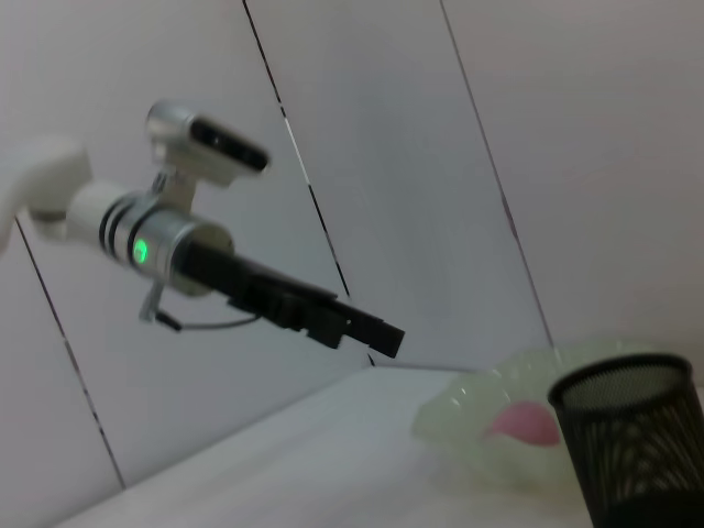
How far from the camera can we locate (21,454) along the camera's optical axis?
0.83 meters

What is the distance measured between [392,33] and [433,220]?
0.23m

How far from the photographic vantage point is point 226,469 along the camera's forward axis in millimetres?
824

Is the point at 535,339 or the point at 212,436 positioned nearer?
the point at 535,339

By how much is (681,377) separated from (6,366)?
0.77 metres

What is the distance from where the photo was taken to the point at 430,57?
0.74 m

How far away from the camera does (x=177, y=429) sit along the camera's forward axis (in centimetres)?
93.0

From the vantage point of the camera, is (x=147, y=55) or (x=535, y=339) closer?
(x=535, y=339)

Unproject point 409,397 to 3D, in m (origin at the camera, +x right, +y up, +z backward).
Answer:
(0.064, -0.169, -0.851)

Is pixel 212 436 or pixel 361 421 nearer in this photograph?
pixel 361 421

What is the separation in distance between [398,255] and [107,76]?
46.1 centimetres

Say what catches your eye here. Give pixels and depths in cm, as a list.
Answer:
- pen holder [639, 440]: 36.7 cm
- plate [485, 424]: 60.2 cm

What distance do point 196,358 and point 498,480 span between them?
532 millimetres

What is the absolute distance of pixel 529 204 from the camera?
27.22 inches

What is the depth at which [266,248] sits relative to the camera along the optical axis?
1003 millimetres

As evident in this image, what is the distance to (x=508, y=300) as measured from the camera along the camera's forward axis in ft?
2.51

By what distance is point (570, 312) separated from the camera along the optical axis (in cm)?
69.6

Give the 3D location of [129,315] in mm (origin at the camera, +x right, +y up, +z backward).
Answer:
(-311, -67, -905)
